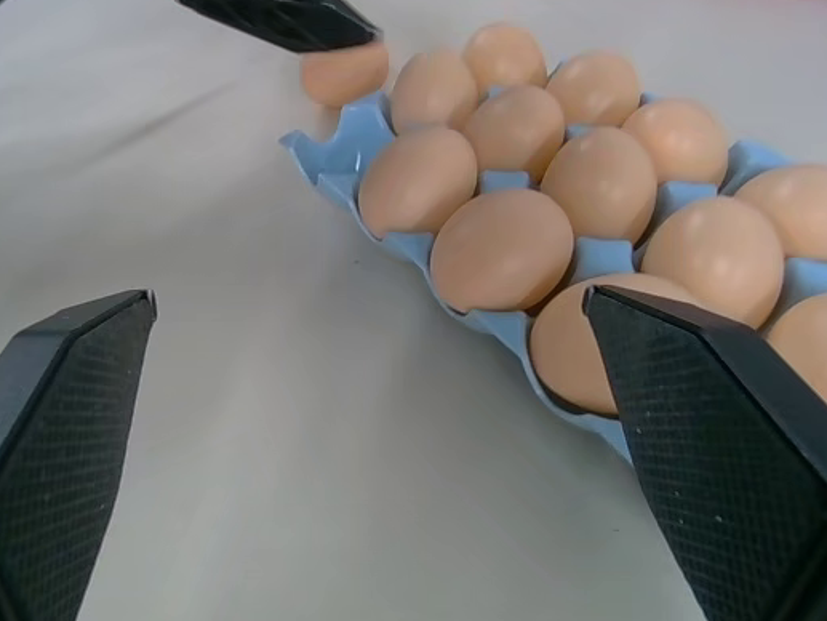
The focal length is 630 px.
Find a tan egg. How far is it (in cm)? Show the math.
Location: (600, 176)
Edges: (571, 141), (642, 232)
Size in pixels = √((642 − 571)² + (232 − 141)²) = 115 px
Physical size ≈ 4.0 cm
Depth = focal length × physical size ÷ size in pixels = 630 × 4.0 ÷ 115 = 21.9 cm
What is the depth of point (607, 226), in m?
0.209
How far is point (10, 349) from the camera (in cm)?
7.3
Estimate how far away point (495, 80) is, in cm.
28.9
